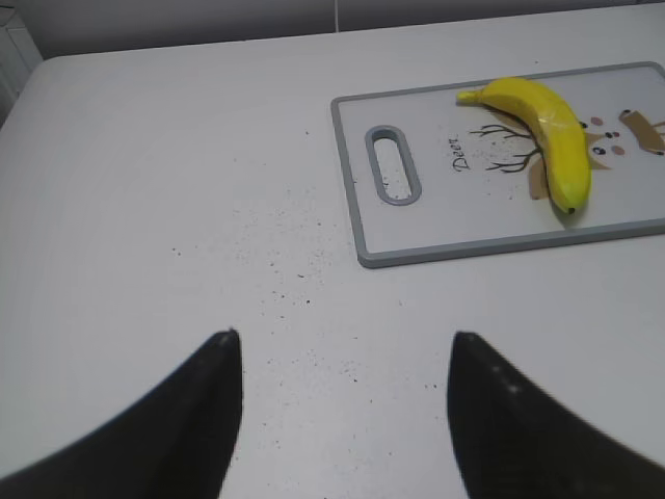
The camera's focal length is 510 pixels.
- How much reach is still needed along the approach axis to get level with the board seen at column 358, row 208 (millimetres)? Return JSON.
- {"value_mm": 330}
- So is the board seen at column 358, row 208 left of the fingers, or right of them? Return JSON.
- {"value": "right"}
